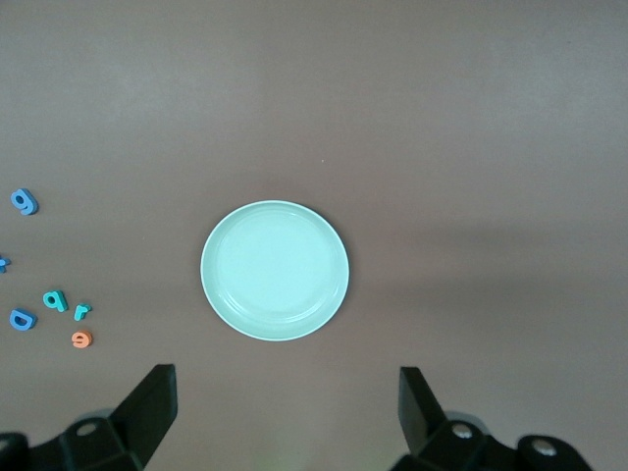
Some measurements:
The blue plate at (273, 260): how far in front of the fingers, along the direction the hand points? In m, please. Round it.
0.36 metres along the approach axis.
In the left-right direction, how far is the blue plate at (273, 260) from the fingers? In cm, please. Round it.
5 centimetres left, roughly.
